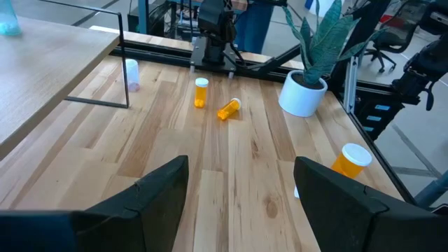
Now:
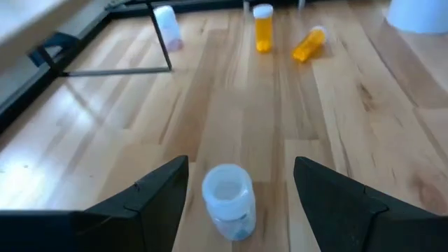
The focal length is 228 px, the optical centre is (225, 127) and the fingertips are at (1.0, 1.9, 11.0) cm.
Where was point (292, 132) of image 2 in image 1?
[208, 165]
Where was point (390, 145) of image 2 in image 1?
[260, 179]
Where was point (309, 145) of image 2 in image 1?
[216, 174]
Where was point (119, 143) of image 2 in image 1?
[81, 158]
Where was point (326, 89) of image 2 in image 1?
[233, 141]
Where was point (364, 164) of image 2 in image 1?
[244, 188]
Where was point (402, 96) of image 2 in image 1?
[273, 152]
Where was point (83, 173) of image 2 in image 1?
[50, 178]
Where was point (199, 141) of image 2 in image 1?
[145, 165]
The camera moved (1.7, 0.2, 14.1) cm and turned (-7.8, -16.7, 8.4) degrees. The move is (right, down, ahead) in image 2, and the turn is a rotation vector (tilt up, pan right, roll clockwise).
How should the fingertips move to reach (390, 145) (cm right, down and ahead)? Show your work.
Match in image 1: (260, 179)
Lens distortion: small
Corrected for the turn = (260, 179) rotated by (7.8, 16.7, -8.4) degrees = (337, 139)
Parallax in x = 337 - 390 = -53 px
Pixels from centre = 337 - 225 = 112 px
Depth = (focal length * move right - pixels from centre * move ahead) / parallax = (228 * 1.7 - 112 * 14.1) / (-53) = (387.6 - 1579.2) / (-53) = -1191.6 / (-53) = 22.5 cm
Right of the camera: about 16.5 cm
Down from the camera: about 1.8 cm
Offset = (right, down, depth) - fingertips = (16.5, 1.8, 22.5) - (1.0, 1.9, 11.0) = (15.5, -0.1, 11.5) cm
Between the fingers? no
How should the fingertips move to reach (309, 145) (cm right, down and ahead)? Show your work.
Match in image 1: (216, 174)
Lens distortion: small
Corrected for the turn = (216, 174) rotated by (7.8, 16.7, -8.4) degrees = (288, 139)
Parallax in x = 288 - 309 = -21 px
Pixels from centre = 288 - 225 = 63 px
Depth = (focal length * move right - pixels from centre * move ahead) / parallax = (228 * 1.7 - 63 * 14.1) / (-21) = (387.6 - 888.3) / (-21) = -500.7 / (-21) = 23.8 cm
Right of the camera: about 8.9 cm
Down from the camera: about 1.8 cm
Offset = (right, down, depth) - fingertips = (8.9, 1.8, 23.8) - (1.0, 1.9, 11.0) = (7.9, -0.1, 12.8) cm
Between the fingers? no
